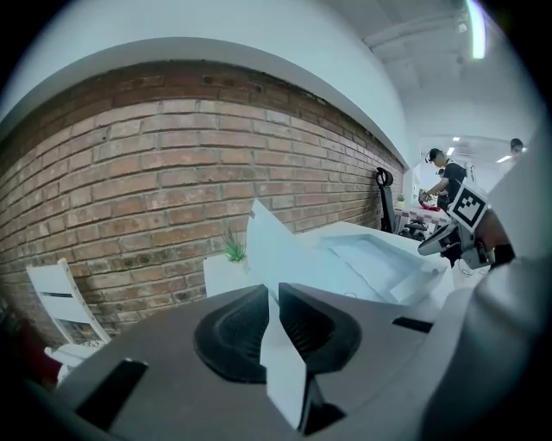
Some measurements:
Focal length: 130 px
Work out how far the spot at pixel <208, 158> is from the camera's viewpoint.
14.1 inches.
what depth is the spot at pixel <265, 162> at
17.9 inches.
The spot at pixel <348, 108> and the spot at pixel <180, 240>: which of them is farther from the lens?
The spot at pixel <348, 108>.
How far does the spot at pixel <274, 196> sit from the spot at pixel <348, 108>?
26.2 inches.
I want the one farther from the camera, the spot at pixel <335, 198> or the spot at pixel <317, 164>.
The spot at pixel <335, 198>.
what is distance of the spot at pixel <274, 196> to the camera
19.9 inches.
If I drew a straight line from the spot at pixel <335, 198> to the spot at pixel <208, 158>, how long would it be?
26.2 inches.
